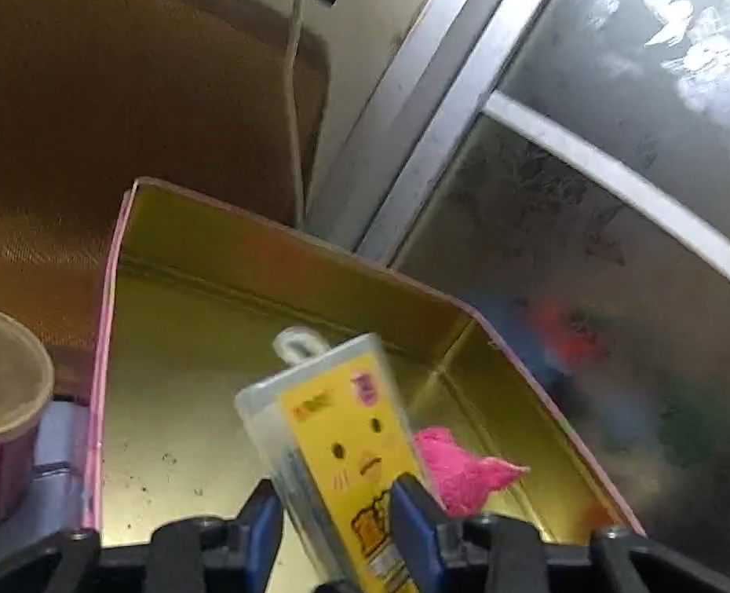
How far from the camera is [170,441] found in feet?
0.883

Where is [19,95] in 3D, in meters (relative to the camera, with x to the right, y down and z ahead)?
(-0.211, -0.130, 0.301)

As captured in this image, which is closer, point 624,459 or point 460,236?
point 624,459

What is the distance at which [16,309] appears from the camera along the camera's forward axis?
0.974 ft

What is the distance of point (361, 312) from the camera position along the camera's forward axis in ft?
1.483

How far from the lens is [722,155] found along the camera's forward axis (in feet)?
1.315

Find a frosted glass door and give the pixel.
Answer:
(724,209)

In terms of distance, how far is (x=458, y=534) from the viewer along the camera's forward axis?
104 mm

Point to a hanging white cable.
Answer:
(299, 13)

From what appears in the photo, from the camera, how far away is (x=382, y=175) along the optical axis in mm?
586

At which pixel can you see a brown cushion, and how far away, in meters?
(80, 115), 0.334 meters

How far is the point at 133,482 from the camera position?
0.766 ft

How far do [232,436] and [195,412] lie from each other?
24mm

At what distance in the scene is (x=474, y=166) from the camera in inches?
21.59

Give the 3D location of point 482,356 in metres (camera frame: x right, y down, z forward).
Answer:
(0.094, 0.047, 0.459)

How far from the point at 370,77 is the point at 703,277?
13.95 inches

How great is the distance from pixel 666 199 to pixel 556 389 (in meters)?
0.189

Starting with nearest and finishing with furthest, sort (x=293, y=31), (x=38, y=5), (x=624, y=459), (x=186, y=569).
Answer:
(x=186, y=569), (x=38, y=5), (x=293, y=31), (x=624, y=459)

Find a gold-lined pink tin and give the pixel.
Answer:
[206, 265]

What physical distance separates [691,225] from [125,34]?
438 millimetres

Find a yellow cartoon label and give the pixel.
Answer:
(344, 437)

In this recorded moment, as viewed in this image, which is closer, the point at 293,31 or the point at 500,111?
the point at 293,31
